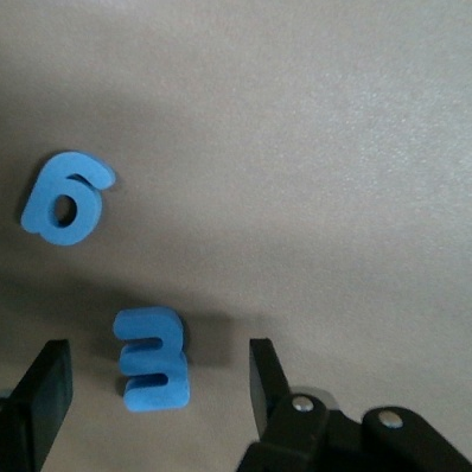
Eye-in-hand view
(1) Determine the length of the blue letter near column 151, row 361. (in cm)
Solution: 3.8 centimeters
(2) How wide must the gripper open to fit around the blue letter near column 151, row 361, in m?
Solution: 0.024 meters
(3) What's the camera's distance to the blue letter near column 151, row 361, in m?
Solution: 0.164 meters
